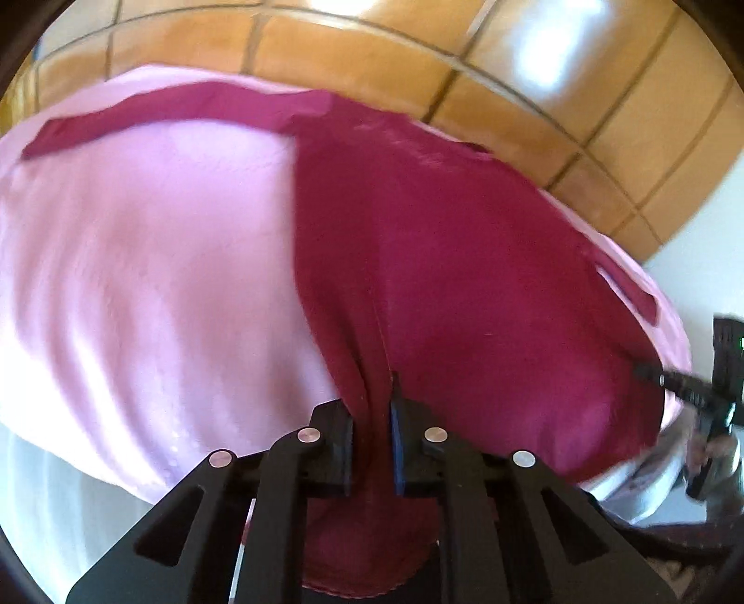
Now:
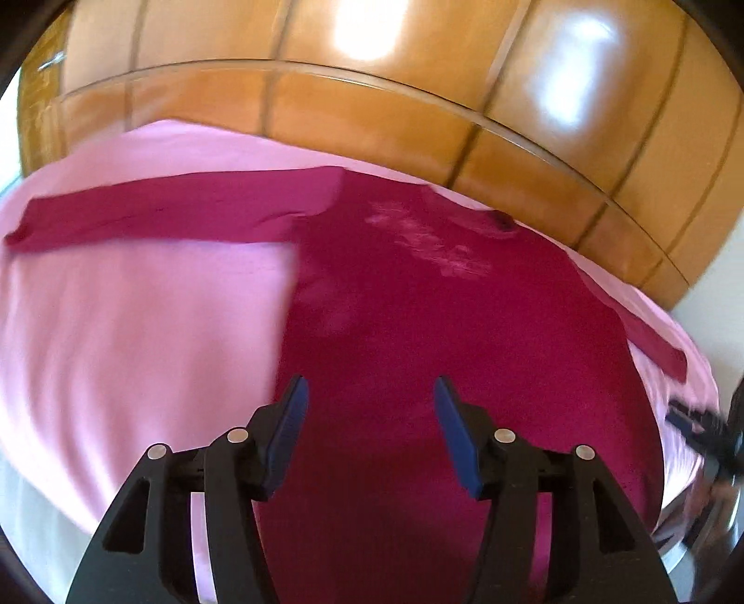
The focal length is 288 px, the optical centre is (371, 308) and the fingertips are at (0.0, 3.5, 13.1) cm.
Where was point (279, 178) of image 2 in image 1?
[268, 97]
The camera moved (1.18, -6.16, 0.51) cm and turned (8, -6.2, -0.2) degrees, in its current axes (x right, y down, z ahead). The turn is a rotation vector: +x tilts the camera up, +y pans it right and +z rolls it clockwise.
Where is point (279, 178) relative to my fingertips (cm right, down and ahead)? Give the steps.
Match in image 1: (268, 97)
Lens distortion: too large to triangulate
Estimated depth ≈ 28.3 cm
Right of the camera ≈ -10.1 cm
Down from the camera ≈ -14.3 cm
From the fingertips = (right, down, depth) - fingertips = (-10.1, -14.3, 28.3) - (0.0, 3.5, 13.1) = (-10.1, -17.8, 15.2) cm
Is that point where the fingertips would close? no
